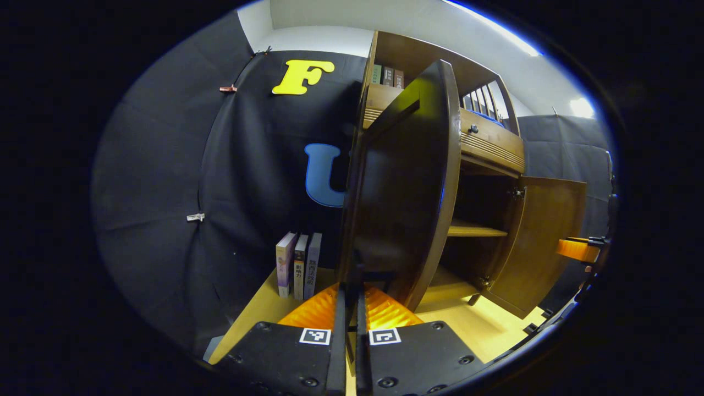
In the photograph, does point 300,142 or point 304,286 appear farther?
point 300,142

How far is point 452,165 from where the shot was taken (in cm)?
8.8

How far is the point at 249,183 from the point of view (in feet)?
2.40

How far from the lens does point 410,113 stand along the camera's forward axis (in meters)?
0.13

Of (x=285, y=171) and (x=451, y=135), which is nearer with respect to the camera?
(x=451, y=135)

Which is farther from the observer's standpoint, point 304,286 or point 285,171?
point 285,171

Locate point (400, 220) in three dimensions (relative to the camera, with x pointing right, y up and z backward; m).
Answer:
(0.042, -0.018, -0.142)

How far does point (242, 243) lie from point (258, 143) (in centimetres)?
57.5

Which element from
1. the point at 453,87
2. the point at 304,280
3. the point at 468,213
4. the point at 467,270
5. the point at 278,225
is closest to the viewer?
the point at 453,87

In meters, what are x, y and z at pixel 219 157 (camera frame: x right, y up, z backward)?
(-0.627, 0.240, -0.643)

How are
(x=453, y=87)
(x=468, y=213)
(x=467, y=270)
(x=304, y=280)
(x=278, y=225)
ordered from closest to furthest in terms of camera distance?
1. (x=453, y=87)
2. (x=304, y=280)
3. (x=467, y=270)
4. (x=468, y=213)
5. (x=278, y=225)

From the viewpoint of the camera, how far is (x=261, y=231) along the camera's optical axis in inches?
30.78

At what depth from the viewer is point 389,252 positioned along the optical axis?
0.508 feet

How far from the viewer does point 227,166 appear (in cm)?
67.8

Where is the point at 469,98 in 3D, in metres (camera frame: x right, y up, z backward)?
(0.673, 0.662, -0.651)

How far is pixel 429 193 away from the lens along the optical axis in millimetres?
103

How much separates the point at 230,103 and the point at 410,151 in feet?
3.11

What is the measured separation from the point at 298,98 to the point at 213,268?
1.13m

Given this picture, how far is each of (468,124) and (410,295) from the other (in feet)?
1.63

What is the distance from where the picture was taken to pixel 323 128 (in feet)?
2.45

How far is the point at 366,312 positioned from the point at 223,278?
1.08 metres

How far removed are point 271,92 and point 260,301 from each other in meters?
1.05

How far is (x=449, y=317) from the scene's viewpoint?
0.44 m
